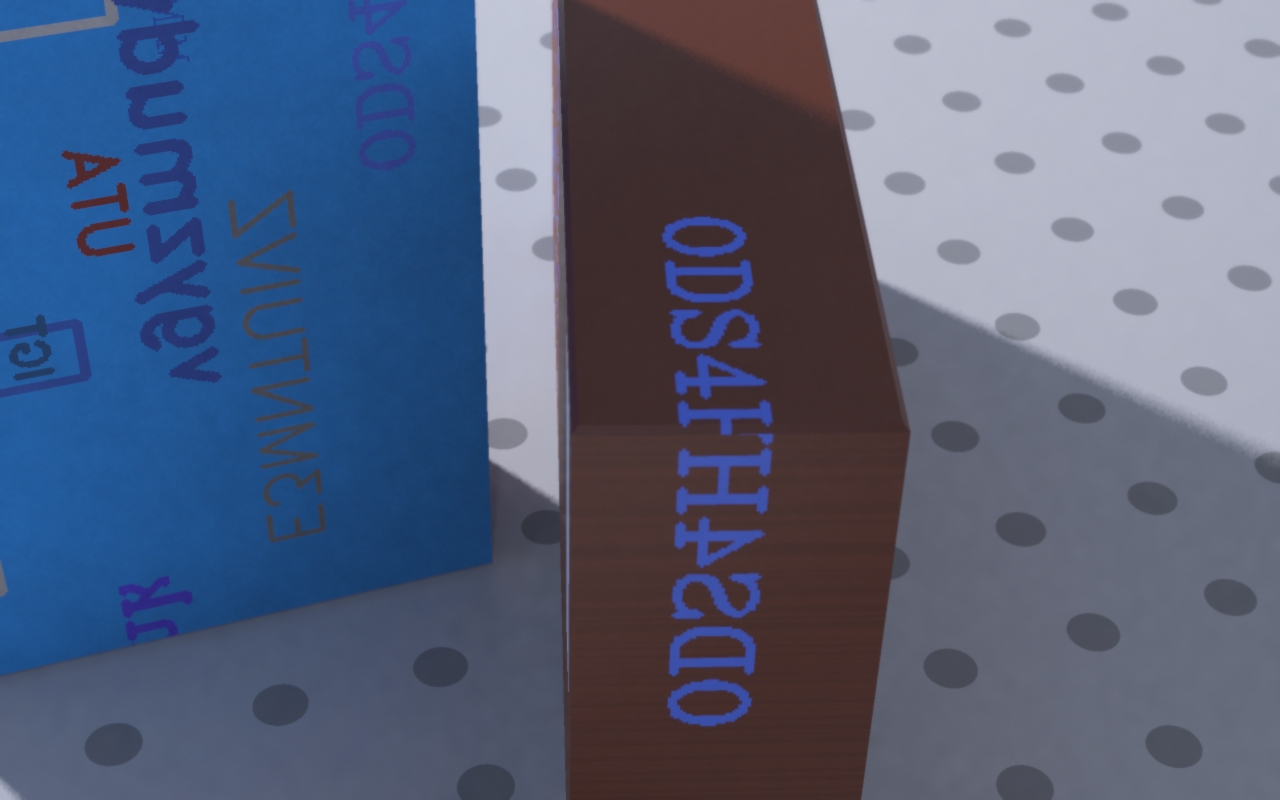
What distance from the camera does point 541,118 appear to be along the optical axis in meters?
0.451

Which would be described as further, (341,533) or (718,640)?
(341,533)

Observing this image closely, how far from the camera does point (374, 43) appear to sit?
28.0cm

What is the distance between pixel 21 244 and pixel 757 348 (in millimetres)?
105

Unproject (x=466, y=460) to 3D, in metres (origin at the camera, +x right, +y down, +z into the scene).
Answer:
(-0.027, 0.009, 0.331)

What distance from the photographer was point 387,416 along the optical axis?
0.320 m

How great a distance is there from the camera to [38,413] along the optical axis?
298 mm

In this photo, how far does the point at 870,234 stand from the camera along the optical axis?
0.421m

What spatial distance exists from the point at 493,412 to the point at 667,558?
0.468ft

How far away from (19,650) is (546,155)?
164mm

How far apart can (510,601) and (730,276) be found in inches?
4.30

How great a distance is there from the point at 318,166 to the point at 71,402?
0.049m

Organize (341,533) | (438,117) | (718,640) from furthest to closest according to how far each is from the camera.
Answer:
(341,533)
(438,117)
(718,640)

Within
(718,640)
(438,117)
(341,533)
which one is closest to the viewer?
(718,640)

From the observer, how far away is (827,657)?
24.9 centimetres

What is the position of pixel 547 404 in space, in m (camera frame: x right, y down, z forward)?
(-0.016, 0.001, 0.379)

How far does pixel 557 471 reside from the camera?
36.5 centimetres

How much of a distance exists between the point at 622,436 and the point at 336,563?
0.120 metres

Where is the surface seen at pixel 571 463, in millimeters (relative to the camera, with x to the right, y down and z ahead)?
(-7, 7, 228)

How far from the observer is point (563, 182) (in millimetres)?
262

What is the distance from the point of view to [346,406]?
316 mm

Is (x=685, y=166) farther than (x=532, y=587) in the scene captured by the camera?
No
